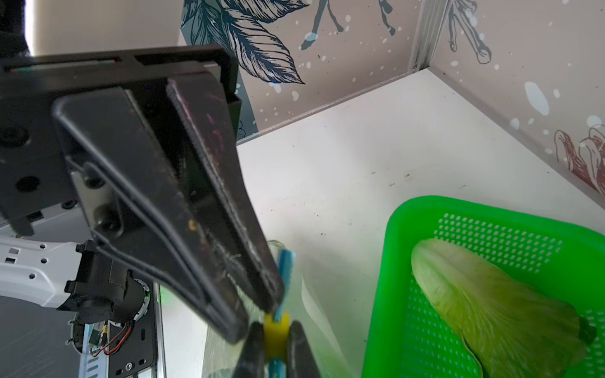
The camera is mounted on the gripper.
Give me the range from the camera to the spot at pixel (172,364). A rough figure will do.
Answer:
41cm
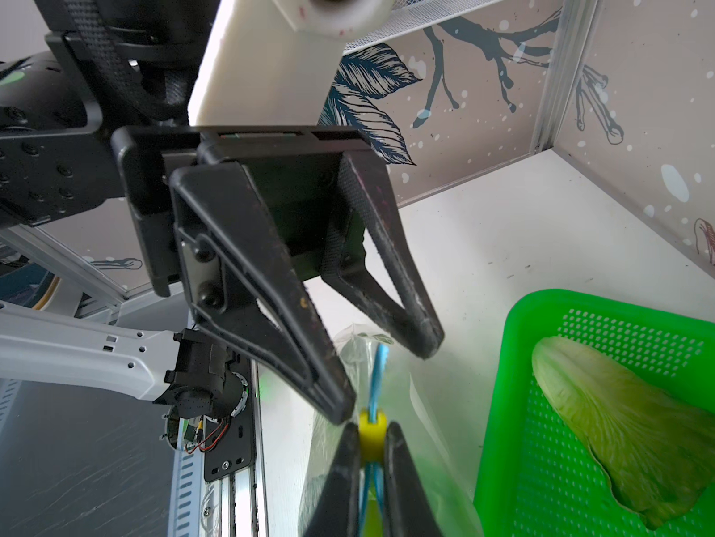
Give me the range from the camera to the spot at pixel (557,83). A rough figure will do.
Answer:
60cm
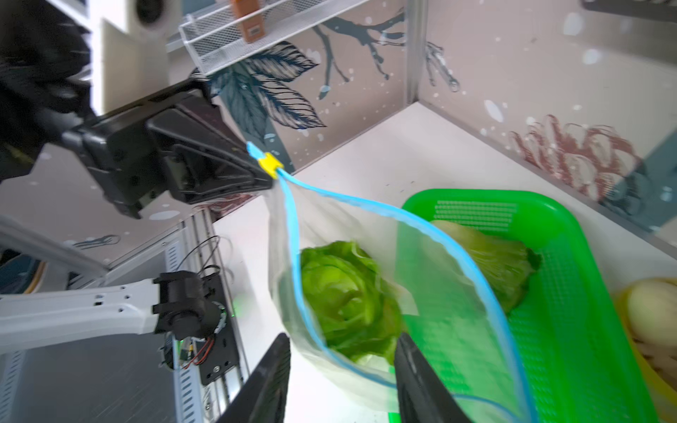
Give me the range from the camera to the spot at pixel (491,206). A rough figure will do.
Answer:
43cm
